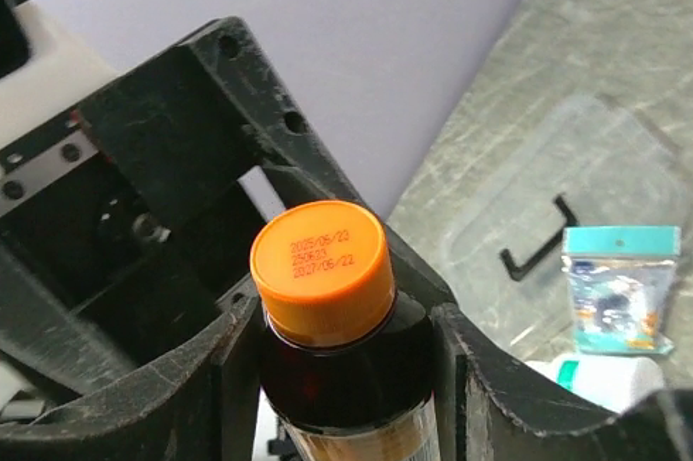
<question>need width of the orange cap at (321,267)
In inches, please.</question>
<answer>Somewhere near 1.0 inches.</answer>
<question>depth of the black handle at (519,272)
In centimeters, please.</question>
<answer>Depth: 48.0 centimeters.</answer>
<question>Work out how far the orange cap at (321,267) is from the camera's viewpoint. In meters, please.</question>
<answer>I'd estimate 0.109 meters.</answer>
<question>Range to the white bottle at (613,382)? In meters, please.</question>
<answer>The white bottle at (613,382) sits about 0.355 meters away.</answer>
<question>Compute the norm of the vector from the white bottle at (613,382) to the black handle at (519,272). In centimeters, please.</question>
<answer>Around 14.3 centimeters.</answer>
